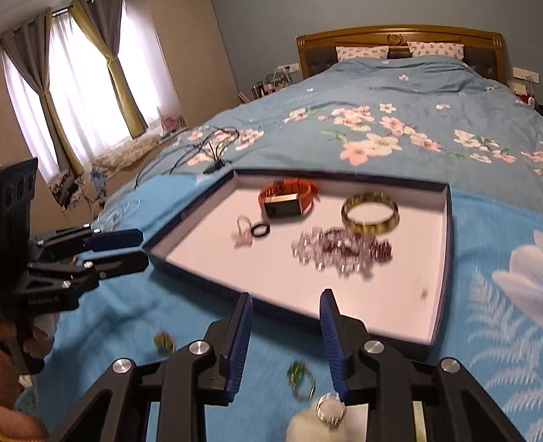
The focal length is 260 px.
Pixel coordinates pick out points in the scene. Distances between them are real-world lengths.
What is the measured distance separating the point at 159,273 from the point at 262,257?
12.7cm

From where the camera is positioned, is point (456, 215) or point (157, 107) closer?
point (456, 215)

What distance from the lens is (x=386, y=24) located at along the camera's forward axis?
1.51 m

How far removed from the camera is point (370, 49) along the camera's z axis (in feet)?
5.20

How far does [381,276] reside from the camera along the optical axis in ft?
0.65

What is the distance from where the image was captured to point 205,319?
21.1 centimetres

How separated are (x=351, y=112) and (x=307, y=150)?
0.922ft

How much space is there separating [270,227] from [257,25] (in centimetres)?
273.5

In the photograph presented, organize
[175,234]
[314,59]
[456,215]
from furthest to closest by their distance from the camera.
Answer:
[314,59] > [175,234] > [456,215]

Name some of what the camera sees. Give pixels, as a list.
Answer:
- green ring (301, 380)

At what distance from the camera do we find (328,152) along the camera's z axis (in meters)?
0.53

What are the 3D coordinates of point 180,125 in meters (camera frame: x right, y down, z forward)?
(-0.935, -0.986, 2.434)

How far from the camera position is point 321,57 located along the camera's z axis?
6.343ft

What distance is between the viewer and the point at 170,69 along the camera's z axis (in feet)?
6.78

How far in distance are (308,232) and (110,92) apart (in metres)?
2.69

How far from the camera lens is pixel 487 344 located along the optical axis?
0.387ft

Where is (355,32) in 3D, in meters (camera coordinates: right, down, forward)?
(0.668, -1.591, 1.666)

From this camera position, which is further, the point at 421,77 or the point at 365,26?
the point at 365,26
